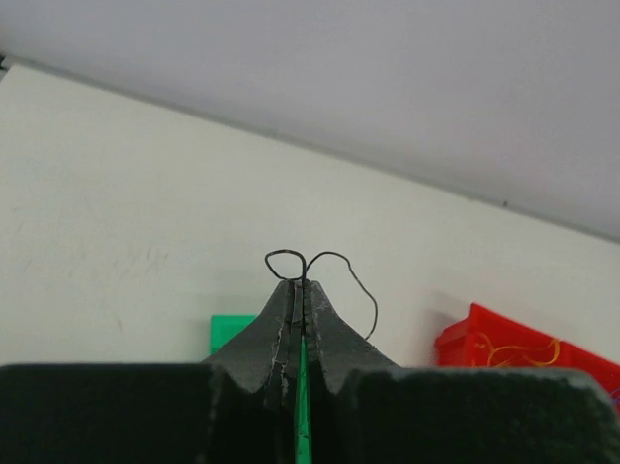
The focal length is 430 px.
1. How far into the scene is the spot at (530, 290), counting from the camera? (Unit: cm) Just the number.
63.0
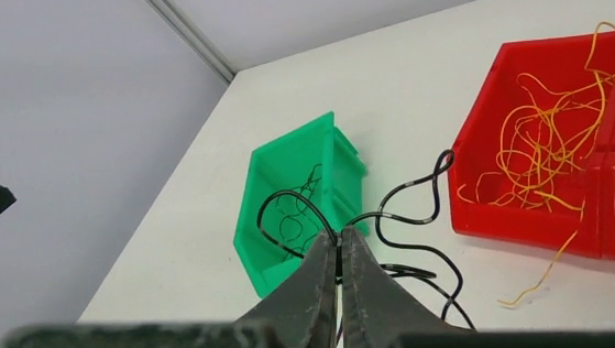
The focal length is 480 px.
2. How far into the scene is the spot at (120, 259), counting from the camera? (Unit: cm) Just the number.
81.2
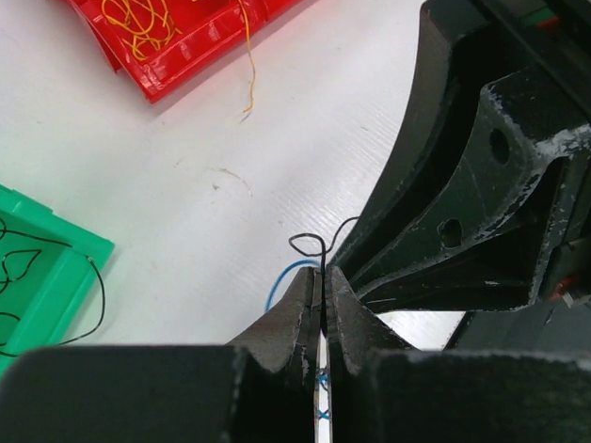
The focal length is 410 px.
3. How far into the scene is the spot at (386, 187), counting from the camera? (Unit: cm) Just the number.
14.6
